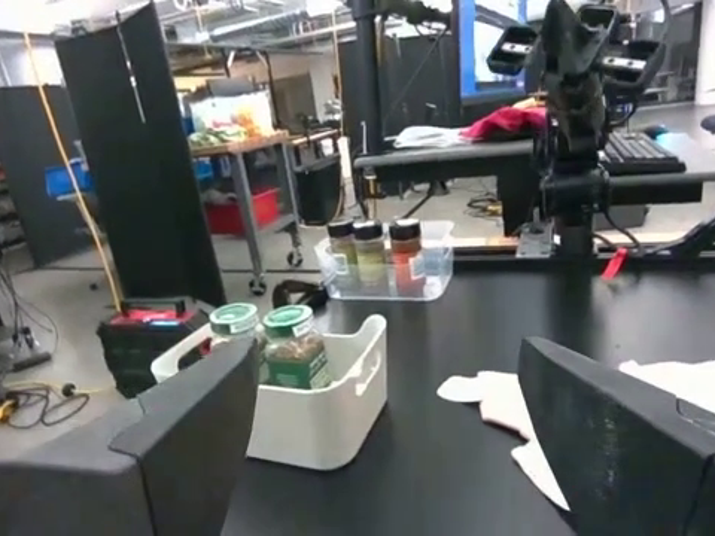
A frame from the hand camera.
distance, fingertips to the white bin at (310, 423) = 0.281 meters.
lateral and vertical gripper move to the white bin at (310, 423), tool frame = Left by 0.039 meters; down by 0.180 meters.
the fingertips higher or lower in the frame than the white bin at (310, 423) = Higher.
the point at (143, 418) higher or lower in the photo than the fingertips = Lower.
